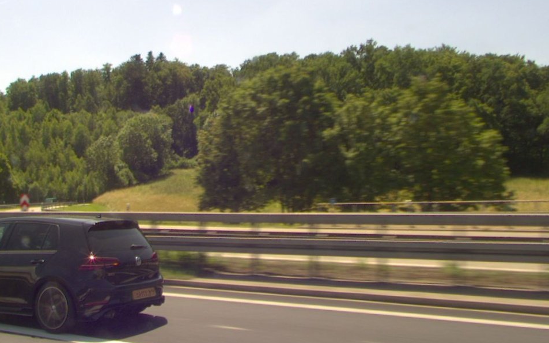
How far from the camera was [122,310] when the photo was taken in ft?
20.5

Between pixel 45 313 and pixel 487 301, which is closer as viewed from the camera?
pixel 45 313

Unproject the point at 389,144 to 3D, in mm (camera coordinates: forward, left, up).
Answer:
(33004, -6309, 1409)

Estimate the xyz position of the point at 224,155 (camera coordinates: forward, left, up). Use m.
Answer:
(38.84, 3.43, 1.07)

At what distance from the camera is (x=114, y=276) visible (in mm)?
6283

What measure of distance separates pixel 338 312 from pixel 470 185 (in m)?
22.8

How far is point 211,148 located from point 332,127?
9.49 meters

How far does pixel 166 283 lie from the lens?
20.6 feet

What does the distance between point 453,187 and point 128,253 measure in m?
25.6

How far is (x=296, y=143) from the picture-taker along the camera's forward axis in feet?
120

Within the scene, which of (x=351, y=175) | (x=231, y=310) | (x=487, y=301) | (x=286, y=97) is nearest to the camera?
(x=231, y=310)

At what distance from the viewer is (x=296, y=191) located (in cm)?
3509

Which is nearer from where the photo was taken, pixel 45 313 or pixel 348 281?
pixel 45 313

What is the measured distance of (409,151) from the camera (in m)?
30.6

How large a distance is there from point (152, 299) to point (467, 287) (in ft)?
20.9

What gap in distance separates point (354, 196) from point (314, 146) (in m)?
3.68

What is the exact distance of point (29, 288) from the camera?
22.2ft

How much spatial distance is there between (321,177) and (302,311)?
25075 millimetres

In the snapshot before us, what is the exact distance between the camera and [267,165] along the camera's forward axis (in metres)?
36.9

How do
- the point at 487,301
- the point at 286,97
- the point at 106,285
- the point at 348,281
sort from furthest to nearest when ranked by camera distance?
the point at 286,97 → the point at 348,281 → the point at 487,301 → the point at 106,285

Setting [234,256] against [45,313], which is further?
[234,256]

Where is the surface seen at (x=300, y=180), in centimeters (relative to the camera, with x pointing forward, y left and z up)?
(3533, -150, -53)

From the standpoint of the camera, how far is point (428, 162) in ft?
100
